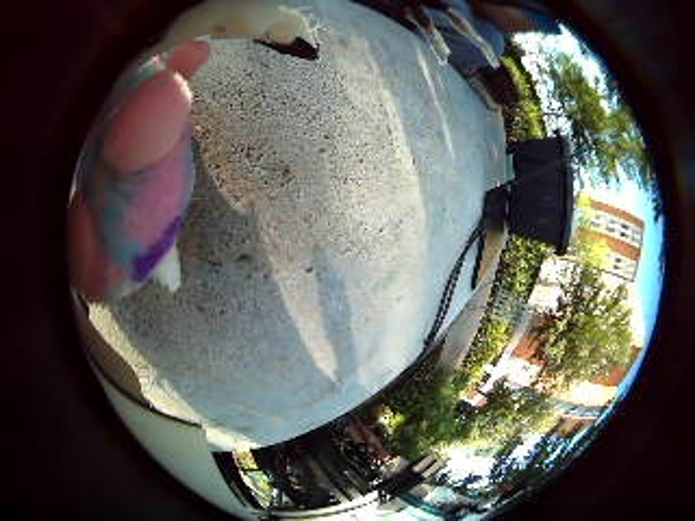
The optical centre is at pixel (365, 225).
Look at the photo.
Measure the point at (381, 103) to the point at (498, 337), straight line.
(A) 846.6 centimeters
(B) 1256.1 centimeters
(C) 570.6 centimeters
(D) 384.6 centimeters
C
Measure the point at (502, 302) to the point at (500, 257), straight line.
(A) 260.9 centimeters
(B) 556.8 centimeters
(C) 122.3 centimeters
C
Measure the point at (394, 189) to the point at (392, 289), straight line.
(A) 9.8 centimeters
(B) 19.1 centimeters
A
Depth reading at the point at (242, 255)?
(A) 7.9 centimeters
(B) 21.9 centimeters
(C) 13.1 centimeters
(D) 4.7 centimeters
A
